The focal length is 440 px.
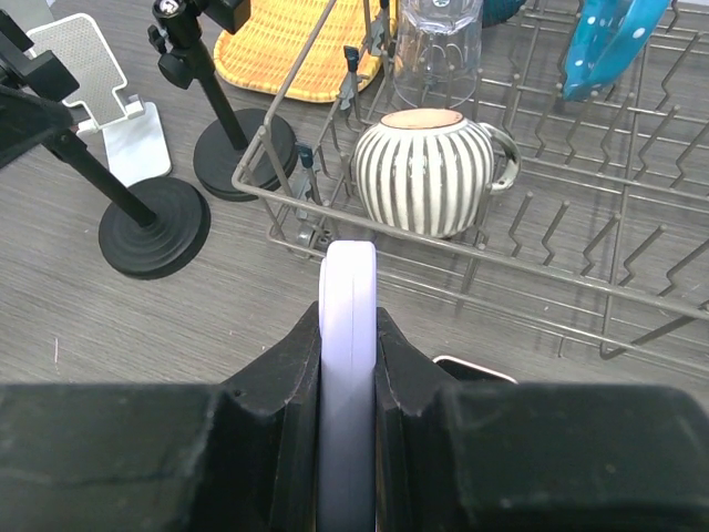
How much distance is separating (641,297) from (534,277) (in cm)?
17.0

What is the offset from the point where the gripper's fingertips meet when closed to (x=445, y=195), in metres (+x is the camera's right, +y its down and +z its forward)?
(0.062, -0.064, 0.136)

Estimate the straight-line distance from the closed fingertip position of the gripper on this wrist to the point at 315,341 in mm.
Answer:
44

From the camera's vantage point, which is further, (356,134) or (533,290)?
(356,134)

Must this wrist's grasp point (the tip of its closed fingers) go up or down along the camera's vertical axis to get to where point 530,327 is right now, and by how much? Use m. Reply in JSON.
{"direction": "down", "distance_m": 0.034}

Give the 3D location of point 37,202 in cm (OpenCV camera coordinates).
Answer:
(-35.0, -6.9, 47.1)

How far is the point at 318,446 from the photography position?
9.3cm

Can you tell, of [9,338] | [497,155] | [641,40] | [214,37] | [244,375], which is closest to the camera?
[244,375]

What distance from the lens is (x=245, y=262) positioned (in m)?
0.417

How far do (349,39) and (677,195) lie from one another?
0.379 meters

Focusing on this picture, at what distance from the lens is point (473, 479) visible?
0.029 metres

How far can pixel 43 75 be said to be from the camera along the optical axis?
0.811 feet

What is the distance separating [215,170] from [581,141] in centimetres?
36.8

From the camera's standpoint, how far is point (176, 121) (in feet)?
1.622

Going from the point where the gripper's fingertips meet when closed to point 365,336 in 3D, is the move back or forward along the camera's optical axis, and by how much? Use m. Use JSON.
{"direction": "back", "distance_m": 0.050}

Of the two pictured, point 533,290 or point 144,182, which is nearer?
point 533,290

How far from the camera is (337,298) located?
0.323ft

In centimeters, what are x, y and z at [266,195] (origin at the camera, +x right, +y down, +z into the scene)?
(-5.1, -4.0, 24.8)

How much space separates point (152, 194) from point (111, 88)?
10.8cm

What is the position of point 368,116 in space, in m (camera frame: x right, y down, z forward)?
(0.013, -0.158, 0.461)

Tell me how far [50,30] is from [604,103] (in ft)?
1.737

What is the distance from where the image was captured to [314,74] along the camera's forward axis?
48.7cm

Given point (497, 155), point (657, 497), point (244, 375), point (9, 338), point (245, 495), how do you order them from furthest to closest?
point (9, 338), point (497, 155), point (244, 375), point (245, 495), point (657, 497)

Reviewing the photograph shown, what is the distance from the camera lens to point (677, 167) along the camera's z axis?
1.324 ft

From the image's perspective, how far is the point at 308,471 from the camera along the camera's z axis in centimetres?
8.2

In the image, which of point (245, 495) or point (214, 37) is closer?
point (245, 495)

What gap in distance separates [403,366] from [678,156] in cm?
45.1
